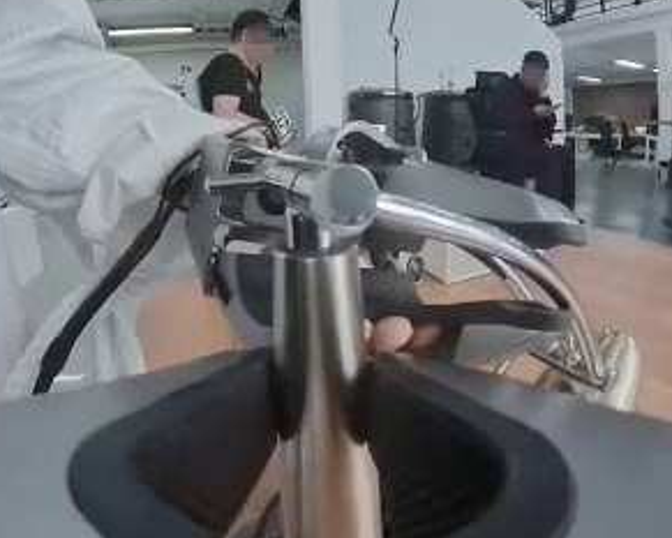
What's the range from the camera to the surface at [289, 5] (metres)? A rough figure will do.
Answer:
around 3.7 metres
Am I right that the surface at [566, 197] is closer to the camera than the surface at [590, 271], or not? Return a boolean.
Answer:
false
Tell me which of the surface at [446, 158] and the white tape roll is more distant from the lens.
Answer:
white tape roll not found
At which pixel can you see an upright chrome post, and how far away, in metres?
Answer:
[317, 315], 0.1 metres
